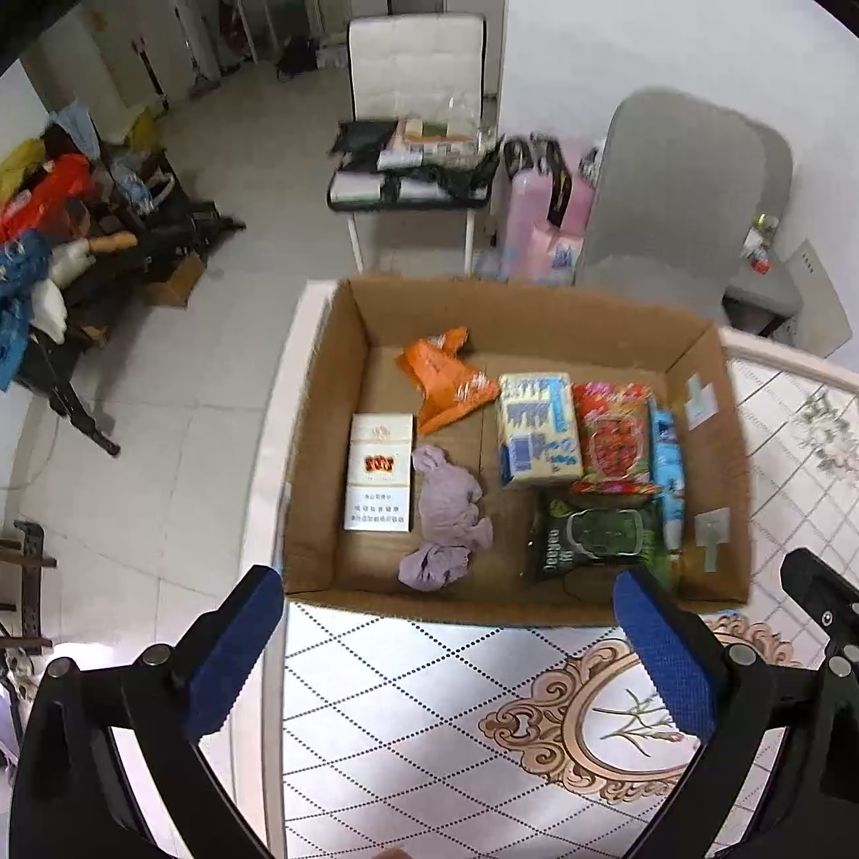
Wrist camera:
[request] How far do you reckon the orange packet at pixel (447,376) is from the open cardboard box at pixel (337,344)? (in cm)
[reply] 9.7
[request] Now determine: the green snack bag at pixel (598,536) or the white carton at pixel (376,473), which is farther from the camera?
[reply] white carton
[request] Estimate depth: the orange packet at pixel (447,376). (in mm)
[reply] 342
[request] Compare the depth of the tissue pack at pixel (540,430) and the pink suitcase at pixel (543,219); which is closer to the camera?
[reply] tissue pack
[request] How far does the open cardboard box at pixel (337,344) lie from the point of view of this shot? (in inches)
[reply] 12.7
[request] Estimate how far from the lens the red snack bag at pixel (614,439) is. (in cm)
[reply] 34.5
